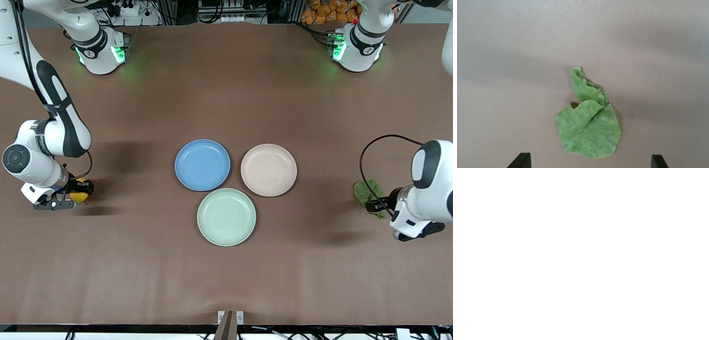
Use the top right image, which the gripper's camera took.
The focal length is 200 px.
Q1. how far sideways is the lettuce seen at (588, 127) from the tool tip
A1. 1.4 centimetres left.

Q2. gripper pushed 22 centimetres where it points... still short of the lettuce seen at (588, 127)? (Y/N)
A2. N.

